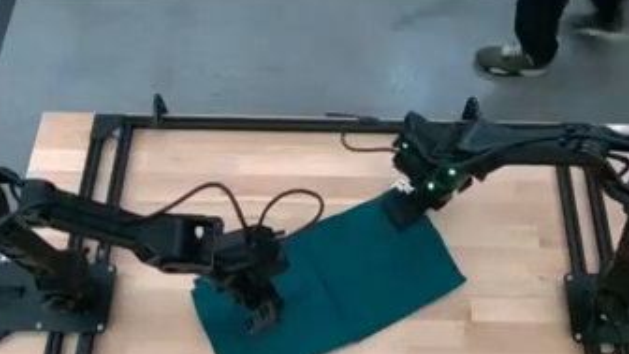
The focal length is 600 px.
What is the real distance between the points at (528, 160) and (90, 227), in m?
0.575
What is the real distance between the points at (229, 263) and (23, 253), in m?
0.273
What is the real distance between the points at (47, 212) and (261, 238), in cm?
27.0
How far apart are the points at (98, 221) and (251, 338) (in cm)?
28.4
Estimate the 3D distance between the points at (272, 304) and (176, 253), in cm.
17.3
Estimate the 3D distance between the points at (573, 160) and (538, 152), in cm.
5.1
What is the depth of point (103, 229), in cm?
73.6
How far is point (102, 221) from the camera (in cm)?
73.7
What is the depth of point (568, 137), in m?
0.759
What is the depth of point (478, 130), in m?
0.869
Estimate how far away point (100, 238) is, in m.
0.753
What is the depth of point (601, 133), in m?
0.733
